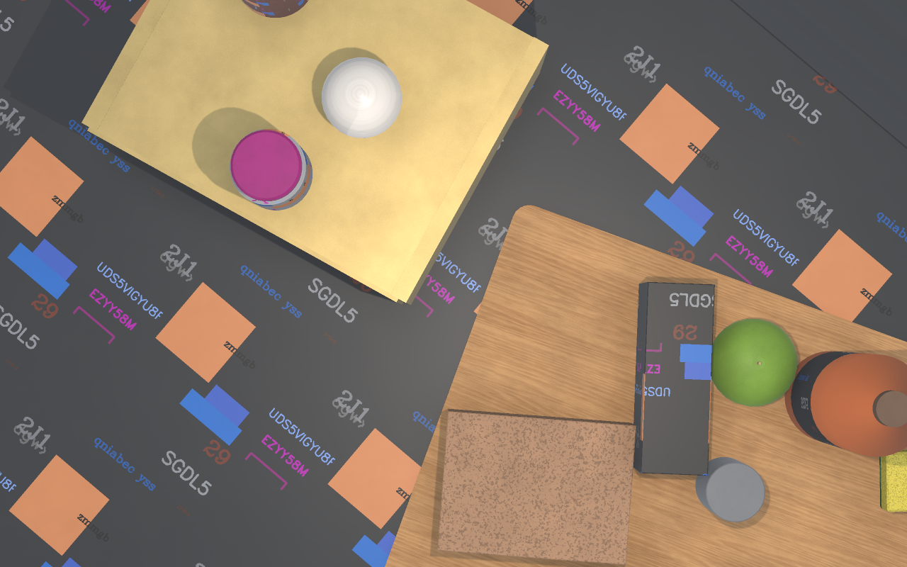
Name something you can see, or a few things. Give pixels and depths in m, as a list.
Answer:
- bottle (851, 401): 1.870 m
- jar (271, 169): 1.811 m

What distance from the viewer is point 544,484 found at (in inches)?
81.45

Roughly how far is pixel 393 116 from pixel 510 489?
1.304 feet

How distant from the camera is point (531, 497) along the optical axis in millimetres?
2069

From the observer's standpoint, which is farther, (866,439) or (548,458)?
(548,458)

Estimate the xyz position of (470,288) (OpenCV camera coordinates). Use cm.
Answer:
(1.6, 0.5, 213.8)

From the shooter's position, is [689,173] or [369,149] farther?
[689,173]

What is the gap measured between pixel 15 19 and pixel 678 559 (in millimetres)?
824

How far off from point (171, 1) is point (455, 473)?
509mm

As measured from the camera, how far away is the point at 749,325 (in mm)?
2075

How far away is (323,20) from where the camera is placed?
1926 millimetres

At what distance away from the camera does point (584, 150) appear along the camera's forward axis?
2.14m

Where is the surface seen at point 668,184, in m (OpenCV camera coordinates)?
(0.207, -0.095, 2.140)

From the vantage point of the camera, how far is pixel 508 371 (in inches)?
84.04

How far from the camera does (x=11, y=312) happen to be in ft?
7.01

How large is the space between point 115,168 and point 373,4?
0.36 m

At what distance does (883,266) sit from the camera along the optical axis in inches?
84.19

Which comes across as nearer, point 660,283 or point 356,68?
point 356,68
